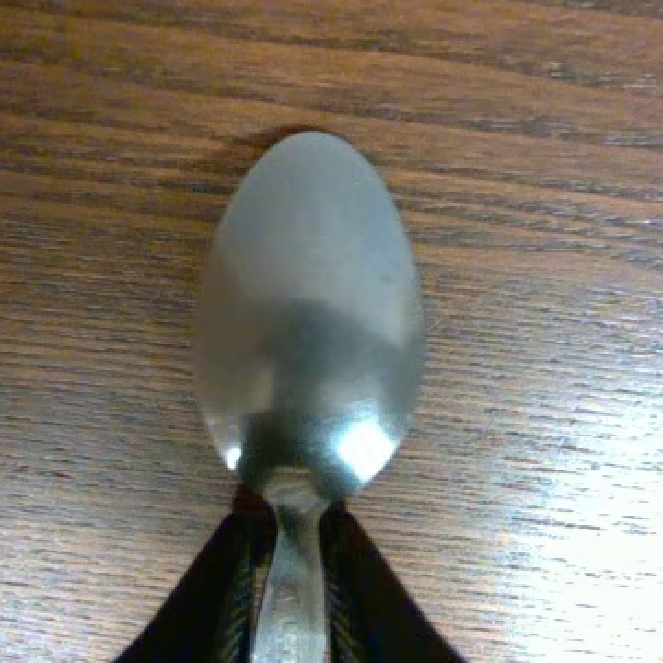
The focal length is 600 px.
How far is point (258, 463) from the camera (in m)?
0.086
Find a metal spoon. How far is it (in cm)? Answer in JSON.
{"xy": [312, 310], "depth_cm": 7.8}
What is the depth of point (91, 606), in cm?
10.5
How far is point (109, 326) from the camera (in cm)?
8.5
